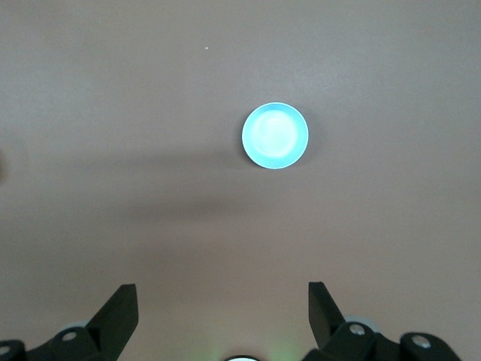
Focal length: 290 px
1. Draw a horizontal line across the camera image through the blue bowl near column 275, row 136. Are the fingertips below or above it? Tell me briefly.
The fingertips appear below the blue bowl near column 275, row 136 in the camera image.
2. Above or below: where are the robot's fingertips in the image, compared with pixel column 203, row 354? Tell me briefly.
In the image, the robot's fingertips are above pixel column 203, row 354.
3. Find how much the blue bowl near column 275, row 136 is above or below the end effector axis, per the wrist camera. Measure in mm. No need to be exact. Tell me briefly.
Just 100 mm up.
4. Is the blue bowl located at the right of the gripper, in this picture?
yes
